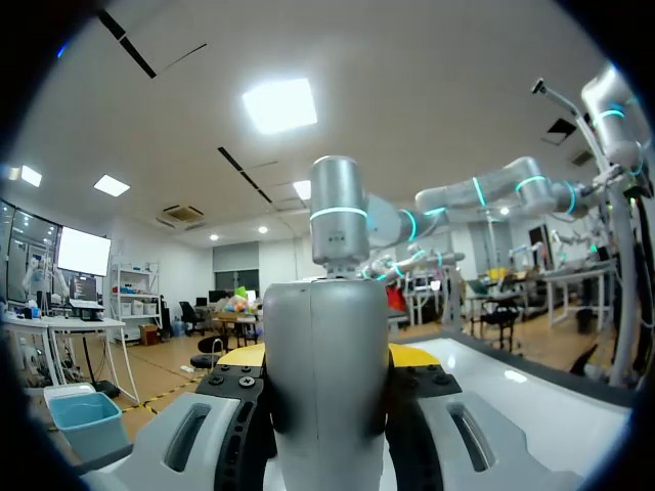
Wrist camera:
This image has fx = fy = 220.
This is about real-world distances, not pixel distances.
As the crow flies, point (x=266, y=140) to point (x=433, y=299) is 4.61m.
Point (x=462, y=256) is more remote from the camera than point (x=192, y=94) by 0.68m.
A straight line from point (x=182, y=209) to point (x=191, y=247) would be 1.94m long.
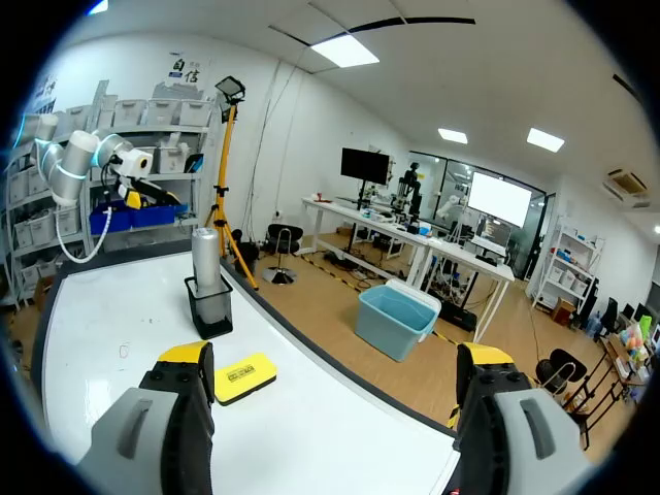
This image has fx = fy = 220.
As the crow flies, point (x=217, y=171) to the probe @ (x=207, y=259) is 2.31m.
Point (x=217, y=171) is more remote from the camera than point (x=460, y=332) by 0.31m.
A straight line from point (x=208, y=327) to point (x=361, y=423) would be 0.31m long.
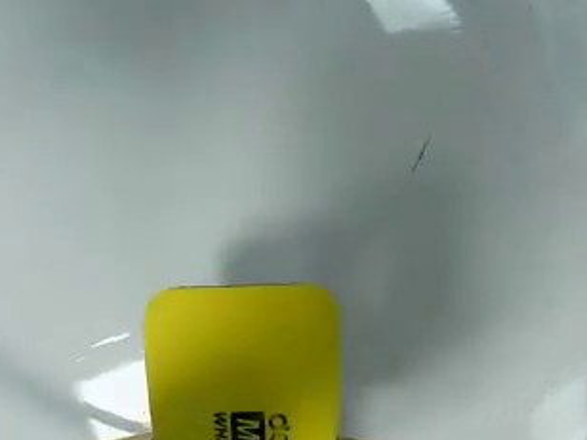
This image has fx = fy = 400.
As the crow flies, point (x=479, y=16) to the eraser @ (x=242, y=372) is 0.22m.
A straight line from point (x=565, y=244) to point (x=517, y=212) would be 0.04m long.
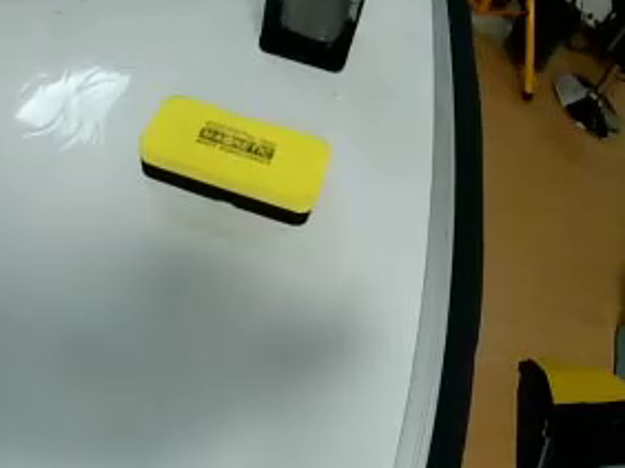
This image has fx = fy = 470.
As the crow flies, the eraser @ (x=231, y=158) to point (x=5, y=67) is 0.21m.
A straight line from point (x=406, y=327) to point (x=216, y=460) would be 0.13m long.
